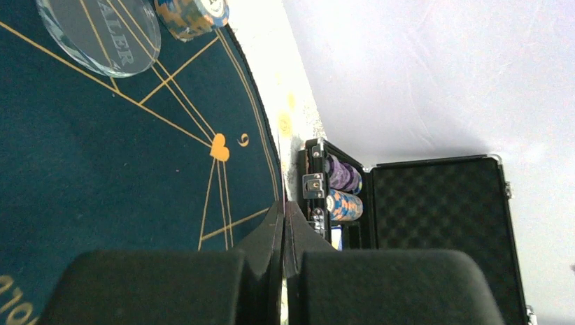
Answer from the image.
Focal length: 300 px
Q1. checking depth order, the point at x=478, y=126 or the point at x=565, y=12 nearer the camera?
A1. The point at x=565, y=12.

Q2. I need to know: is the point at x=339, y=301 over 10 mm from the camera?
A2. Yes.

Q3. Pick the farther one: the point at x=121, y=70 or the point at x=538, y=143.
A3. The point at x=538, y=143.

Q4. I need to know which is nearer the camera, the point at x=441, y=61 or the point at x=368, y=117.
A4. The point at x=441, y=61.

